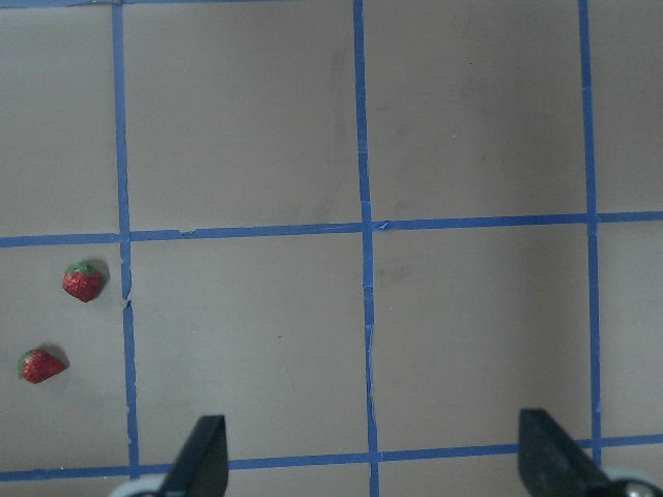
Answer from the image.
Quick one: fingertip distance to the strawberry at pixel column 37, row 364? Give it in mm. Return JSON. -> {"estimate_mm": 419}
